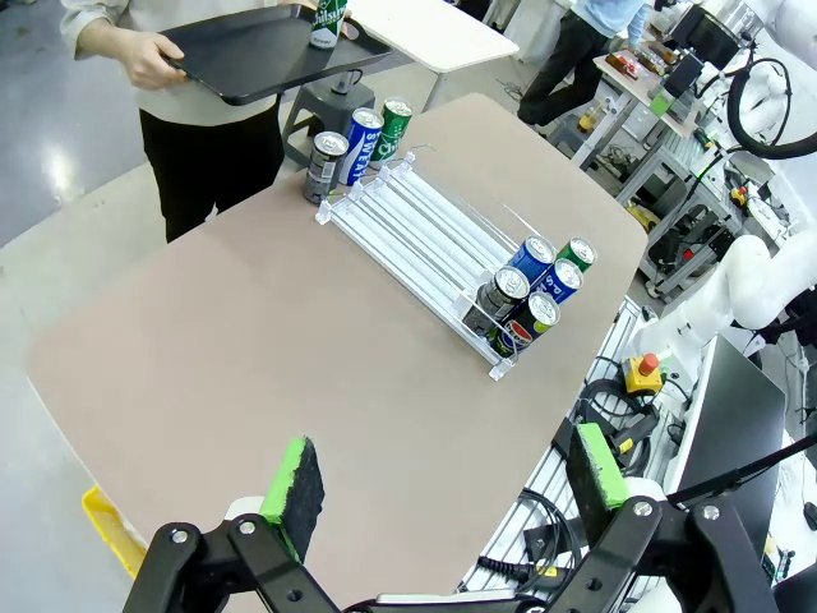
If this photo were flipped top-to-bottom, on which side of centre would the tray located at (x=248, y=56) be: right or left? left
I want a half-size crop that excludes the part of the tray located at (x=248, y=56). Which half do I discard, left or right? left
